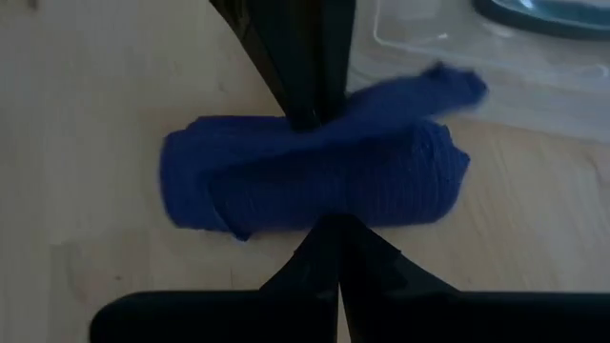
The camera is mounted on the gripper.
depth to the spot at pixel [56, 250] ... 13.9 cm
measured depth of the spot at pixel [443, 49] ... 16.7 cm
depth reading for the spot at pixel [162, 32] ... 16.8 cm
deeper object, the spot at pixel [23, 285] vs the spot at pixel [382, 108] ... the spot at pixel [23, 285]
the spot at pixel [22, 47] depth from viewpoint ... 16.4 cm
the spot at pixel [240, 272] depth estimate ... 13.8 cm
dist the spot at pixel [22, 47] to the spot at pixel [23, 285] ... 12.4 cm
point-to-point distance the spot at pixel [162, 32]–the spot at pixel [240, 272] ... 13.5 cm
